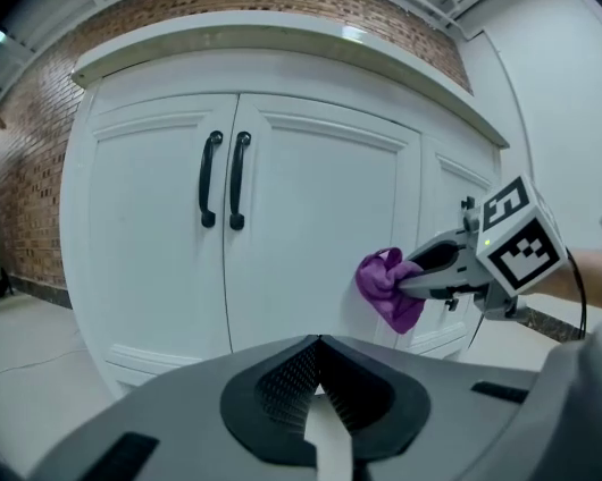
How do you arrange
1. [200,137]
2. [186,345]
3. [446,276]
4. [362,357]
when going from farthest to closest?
[186,345], [200,137], [446,276], [362,357]

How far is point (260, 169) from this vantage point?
20.8 centimetres

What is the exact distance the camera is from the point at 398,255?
0.685 ft

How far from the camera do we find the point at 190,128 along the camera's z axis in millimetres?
190

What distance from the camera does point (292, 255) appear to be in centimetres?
22.5

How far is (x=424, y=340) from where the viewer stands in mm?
284

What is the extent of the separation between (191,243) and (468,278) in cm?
31.5

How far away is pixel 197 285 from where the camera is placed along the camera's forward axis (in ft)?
0.689

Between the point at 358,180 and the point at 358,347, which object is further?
the point at 358,180

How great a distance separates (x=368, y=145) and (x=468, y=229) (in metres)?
0.175

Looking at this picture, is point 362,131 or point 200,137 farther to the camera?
point 362,131

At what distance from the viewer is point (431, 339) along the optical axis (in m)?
0.288

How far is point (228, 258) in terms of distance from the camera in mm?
212

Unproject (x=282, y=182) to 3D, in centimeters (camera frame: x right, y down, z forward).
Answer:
(-2.4, -7.4, 21.4)

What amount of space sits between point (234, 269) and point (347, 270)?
155 mm

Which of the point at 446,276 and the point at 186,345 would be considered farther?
the point at 186,345

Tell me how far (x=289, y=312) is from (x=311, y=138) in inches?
9.54

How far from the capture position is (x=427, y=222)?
0.247 m

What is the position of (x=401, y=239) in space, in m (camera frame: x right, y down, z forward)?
(0.158, -0.003, 0.245)

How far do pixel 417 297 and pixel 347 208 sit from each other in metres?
0.152

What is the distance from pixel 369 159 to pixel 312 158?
84 mm

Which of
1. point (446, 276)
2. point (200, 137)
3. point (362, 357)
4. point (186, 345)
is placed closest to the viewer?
point (362, 357)

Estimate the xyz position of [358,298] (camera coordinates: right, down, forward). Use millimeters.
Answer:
(89, 91, 247)
